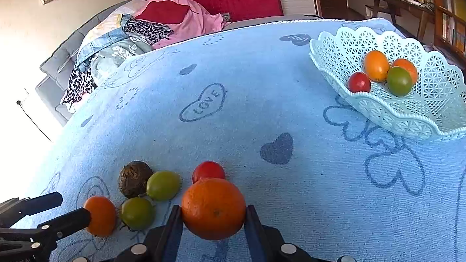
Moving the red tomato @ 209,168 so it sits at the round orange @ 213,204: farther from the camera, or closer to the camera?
closer

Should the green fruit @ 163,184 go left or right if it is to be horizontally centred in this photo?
right

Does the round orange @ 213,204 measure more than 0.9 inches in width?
Yes.

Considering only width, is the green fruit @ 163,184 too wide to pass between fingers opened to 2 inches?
No.

